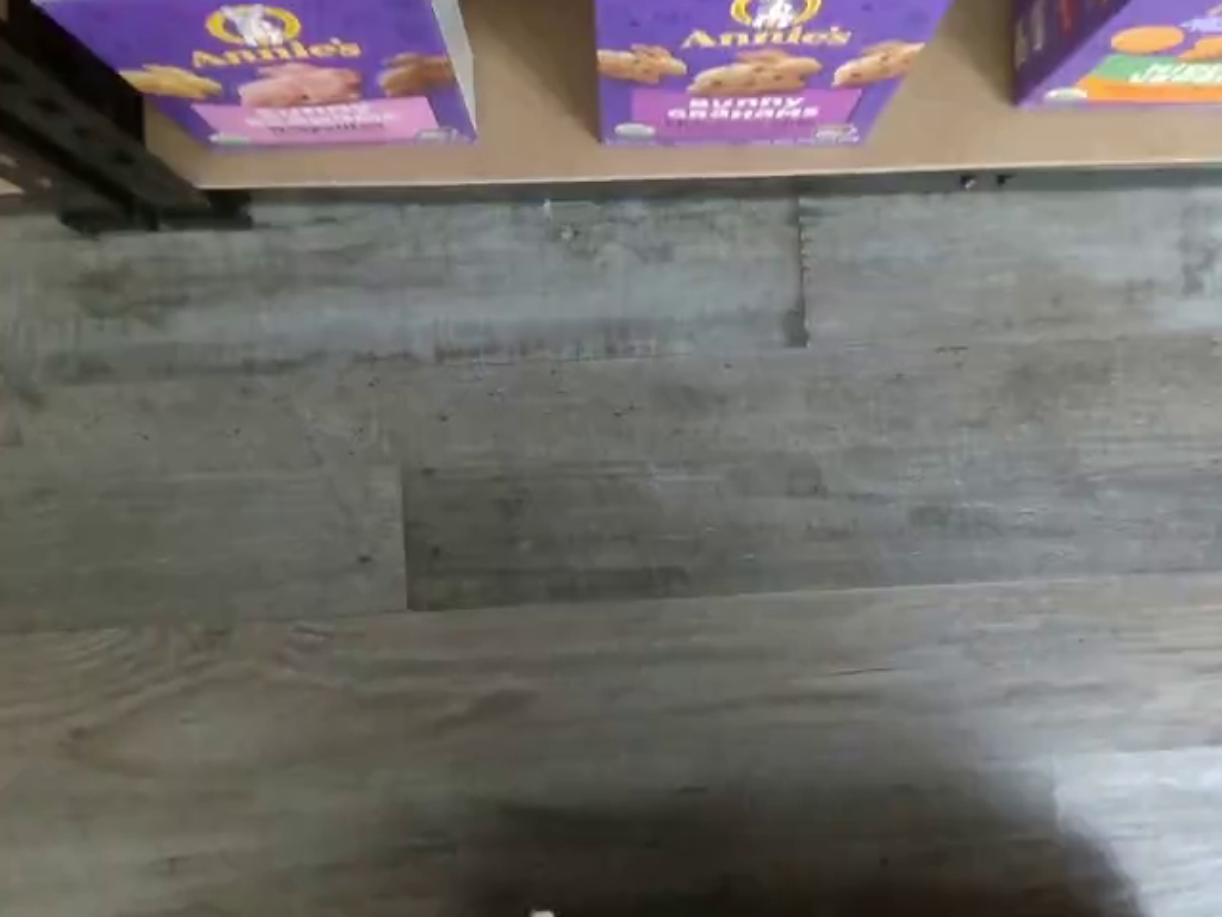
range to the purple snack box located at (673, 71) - 50.1 centimetres
